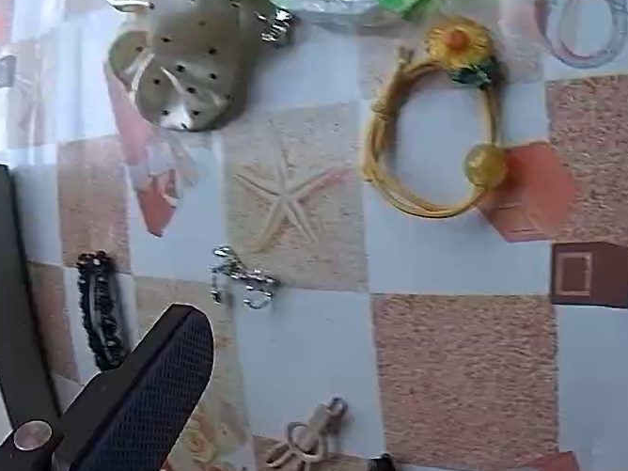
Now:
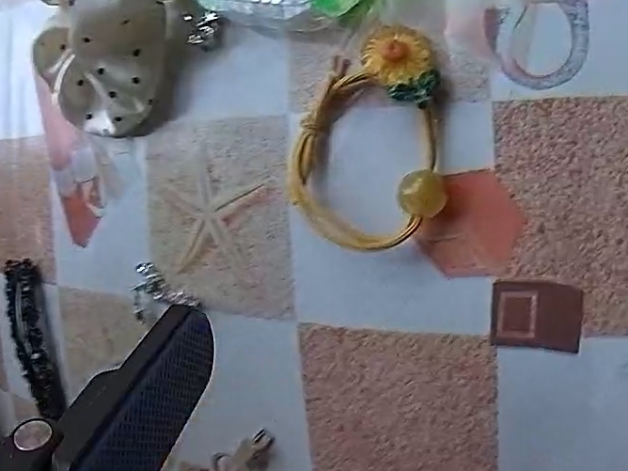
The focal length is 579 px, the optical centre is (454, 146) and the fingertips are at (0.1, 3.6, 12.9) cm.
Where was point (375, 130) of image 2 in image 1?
[440, 111]
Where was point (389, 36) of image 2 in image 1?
[451, 26]
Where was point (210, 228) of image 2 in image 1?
[286, 210]
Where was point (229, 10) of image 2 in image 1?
[301, 9]
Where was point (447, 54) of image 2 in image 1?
[502, 42]
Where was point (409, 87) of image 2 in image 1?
[470, 71]
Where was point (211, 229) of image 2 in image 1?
[287, 211]
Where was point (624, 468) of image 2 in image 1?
out of view
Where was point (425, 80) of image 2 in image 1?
[484, 64]
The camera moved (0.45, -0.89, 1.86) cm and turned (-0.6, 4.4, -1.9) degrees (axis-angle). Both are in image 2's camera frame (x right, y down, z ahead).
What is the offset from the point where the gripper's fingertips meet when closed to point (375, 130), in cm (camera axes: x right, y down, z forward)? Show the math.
Same point in image 1: (440, 111)
Lens distortion: small
Without the rotation = (440, 111) rotated by (0.6, -4.4, 1.9) degrees = (397, 104)
Parallax in y = 104 - 130 = -26 px
Pixels from centre = 104 - 146 = -42 px
Depth = (focal length * move down - pixels from centre * move ahead) / parallax = (579 * (-0.89) - (-42) * 1.86) / (-26) = (-515.31 - (-78.12)) / (-26) = -437.19 / (-26) = 16.8 cm
Right of the camera = (x - centre x) * depth / focal length = (375 - 454) * 16.8 / 579 = -2.3 cm
Down from the camera = (y - centre y) * depth / focal length = (130 - 146) * 16.8 / 579 = -0.5 cm
From the fingertips = (right, down, depth) - fingertips = (-2.3, -0.5, 16.8) - (0.1, 3.6, 12.9) = (-2.4, -4.1, 3.9) cm
Between the fingers? no
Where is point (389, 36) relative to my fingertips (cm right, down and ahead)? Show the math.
Same point in image 1: (451, 26)
Lens distortion: small
Without the rotation = (451, 26) rotated by (0.6, -4.4, 1.9) degrees = (410, 19)
Parallax in x = 410 - 389 = 21 px
Pixels from centre = 410 - 454 = -44 px
Depth = (focal length * move right - pixels from centre * move ahead) / parallax = (579 * 0.45 - (-44) * 1.86) / 21 = (260.55 - (-81.84)) / 21 = 342.39 / 21 = 16.3 cm
Right of the camera = (x - centre x) * depth / focal length = (389 - 454) * 16.3 / 579 = -1.8 cm
Down from the camera = (y - centre y) * depth / focal length = (36 - 146) * 16.3 / 579 = -3.1 cm
From the fingertips = (right, down, depth) - fingertips = (-1.8, -3.1, 16.3) - (0.1, 3.6, 12.9) = (-1.9, -6.7, 3.4) cm
Between the fingers? no
